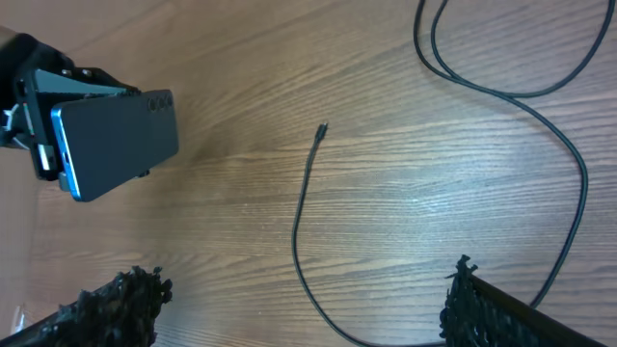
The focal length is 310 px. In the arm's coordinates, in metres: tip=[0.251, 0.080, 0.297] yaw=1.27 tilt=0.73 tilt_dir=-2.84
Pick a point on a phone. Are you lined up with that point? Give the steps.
Phone: pixel (117, 130)
Spot straight below the gripper: (424, 238)
Offset right in the picture ≈ -0.223 m
Offset up in the picture ≈ 0.095 m
Picture right, in the arm's axes = (cos(yaw), sin(yaw)) = (cos(1.27), sin(1.27)) = (0.296, 0.955)
Picture up, in the arm's axes = (-sin(yaw), cos(yaw)) = (-0.955, 0.296)
Move = offset right × picture right + offset up × picture up = -0.223 × (0.296, 0.955) + 0.095 × (-0.955, 0.296) = (-0.157, -0.185) m
Goal = tip + move = (0.251, 0.080) + (-0.157, -0.185) = (0.094, -0.105) m
Length of the move = √((-0.157)² + (-0.185)²) = 0.243 m
Lined up (within 0.02 m)? 0.243 ≥ 0.02, so no
